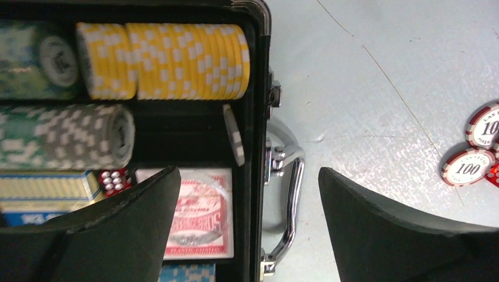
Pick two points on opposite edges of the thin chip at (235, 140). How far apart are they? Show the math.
True size ~ 3.7 cm
Endpoints: (225, 105), (242, 164)
Size in the image = sqrt((242 - 225)**2 + (164 - 105)**2) = 61 px
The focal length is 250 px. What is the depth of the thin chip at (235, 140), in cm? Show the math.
Depth = focal length * true size / size in the image = 250 * 3.7 / 61 = 15.2 cm
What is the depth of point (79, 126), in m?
0.14
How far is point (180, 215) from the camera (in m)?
0.18
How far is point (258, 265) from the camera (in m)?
0.21
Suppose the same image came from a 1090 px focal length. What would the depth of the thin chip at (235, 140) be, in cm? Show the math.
Depth = focal length * true size / size in the image = 1090 * 3.7 / 61 = 66.1 cm
